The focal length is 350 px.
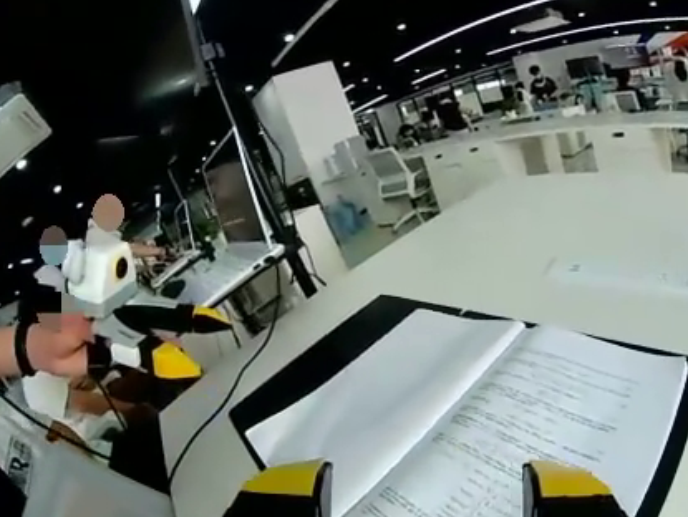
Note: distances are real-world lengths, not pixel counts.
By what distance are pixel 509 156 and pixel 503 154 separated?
0.329 ft

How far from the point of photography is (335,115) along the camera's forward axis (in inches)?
180.60

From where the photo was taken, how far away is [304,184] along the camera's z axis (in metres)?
4.566

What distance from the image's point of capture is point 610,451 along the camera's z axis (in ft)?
0.535

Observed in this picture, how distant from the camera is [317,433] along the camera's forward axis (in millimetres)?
336

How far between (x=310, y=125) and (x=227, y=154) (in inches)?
160.29

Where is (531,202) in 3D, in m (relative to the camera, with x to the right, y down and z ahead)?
(0.433, -0.146, 0.738)

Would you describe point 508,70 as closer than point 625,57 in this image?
No

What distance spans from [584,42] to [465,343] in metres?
6.119

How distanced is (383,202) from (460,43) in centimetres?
357.1

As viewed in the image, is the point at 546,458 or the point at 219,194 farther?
the point at 219,194

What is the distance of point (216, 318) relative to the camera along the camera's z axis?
366 mm

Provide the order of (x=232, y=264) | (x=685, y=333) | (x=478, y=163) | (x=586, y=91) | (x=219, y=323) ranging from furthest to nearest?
(x=586, y=91) > (x=478, y=163) > (x=232, y=264) > (x=219, y=323) > (x=685, y=333)

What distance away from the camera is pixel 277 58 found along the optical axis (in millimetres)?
4038

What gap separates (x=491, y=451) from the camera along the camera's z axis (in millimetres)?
217

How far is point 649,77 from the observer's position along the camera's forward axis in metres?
2.759

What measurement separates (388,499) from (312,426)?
14.7 cm

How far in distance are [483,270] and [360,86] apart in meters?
5.590

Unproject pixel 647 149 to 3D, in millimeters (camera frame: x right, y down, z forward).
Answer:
(1757, -776, 1464)

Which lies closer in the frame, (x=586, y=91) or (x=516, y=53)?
(x=586, y=91)

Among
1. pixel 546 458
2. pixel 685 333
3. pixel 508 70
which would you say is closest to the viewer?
pixel 546 458

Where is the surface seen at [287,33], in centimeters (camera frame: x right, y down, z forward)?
(-79.6, -262.5, 345.4)

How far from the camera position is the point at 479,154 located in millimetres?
2471
